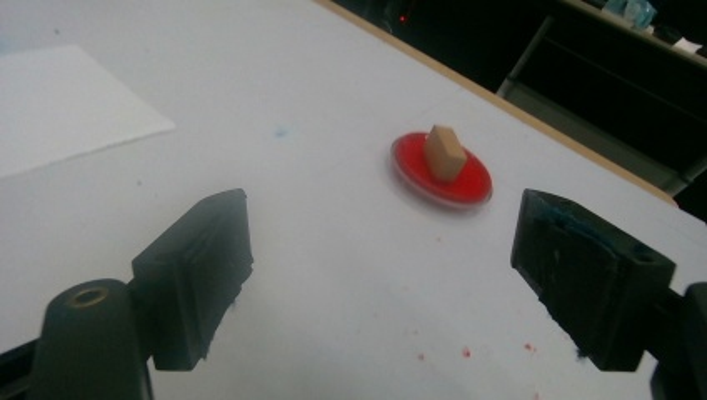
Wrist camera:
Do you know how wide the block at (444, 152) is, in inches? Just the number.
1.0
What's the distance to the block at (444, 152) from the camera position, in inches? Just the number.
9.3
